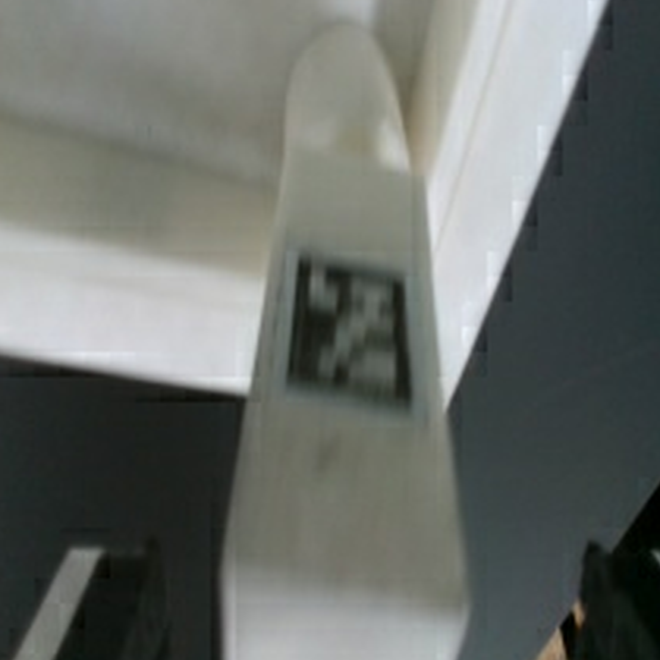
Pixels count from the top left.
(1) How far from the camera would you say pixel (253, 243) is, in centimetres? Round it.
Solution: 14
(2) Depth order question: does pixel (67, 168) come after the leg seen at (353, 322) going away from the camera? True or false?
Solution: True.
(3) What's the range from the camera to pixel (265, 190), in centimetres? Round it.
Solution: 15
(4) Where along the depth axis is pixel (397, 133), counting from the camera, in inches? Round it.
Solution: 5
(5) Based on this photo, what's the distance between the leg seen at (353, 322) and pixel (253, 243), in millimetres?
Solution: 64
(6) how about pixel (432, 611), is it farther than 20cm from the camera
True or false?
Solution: False.
